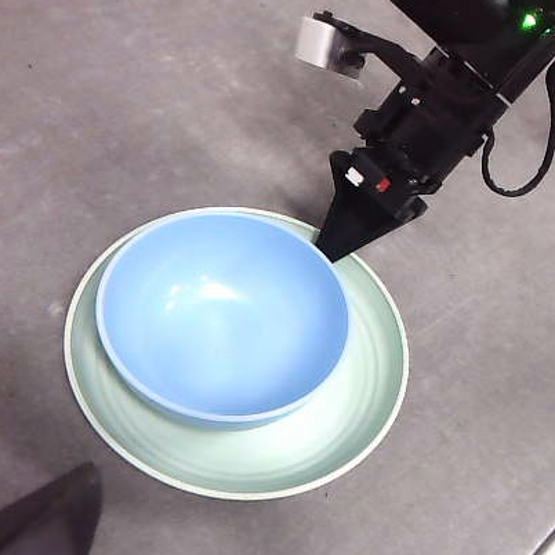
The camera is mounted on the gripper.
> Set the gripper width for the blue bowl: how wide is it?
Around 0.135 m.
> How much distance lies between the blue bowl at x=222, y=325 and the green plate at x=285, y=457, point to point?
Around 0.097 m.
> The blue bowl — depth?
Around 0.400 m.
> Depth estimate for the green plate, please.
Around 0.358 m.
